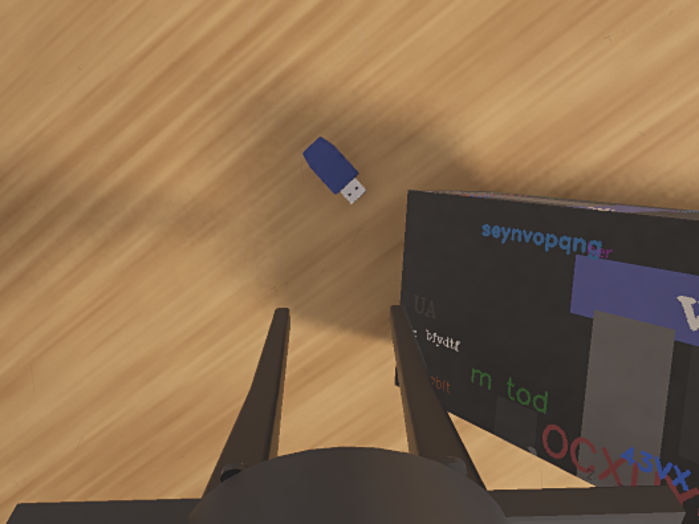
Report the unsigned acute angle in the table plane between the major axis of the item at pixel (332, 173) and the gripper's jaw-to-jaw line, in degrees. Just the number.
48
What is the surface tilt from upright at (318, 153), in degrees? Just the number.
85
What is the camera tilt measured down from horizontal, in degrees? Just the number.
77
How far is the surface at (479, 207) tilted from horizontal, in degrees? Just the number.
42
